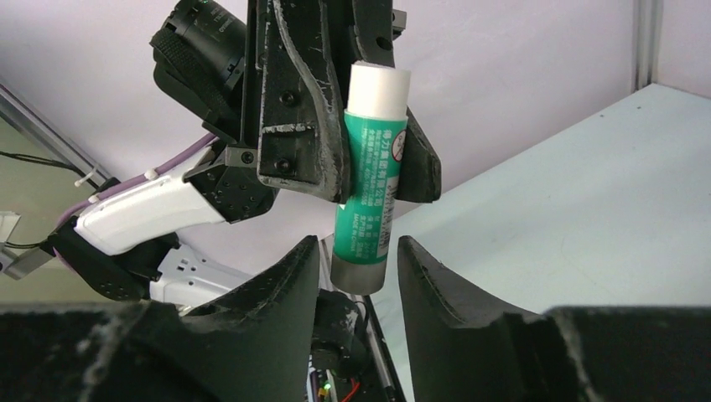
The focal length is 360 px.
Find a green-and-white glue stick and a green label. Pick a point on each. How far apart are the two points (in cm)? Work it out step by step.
Green-and-white glue stick: pixel (378, 88), depth ≈ 9.7 cm
Green label: pixel (364, 217), depth ≈ 10.4 cm
Offset in the image plane ≈ 3.5 cm
Depth offset = 10.4 - 9.7 = 0.7 cm
Distance = √(offset in the image plane² + depth offset²) = √(3.5² + 0.7²) = 3.6 cm
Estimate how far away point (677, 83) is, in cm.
70.0
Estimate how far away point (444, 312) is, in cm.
7.3
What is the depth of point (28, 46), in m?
0.486
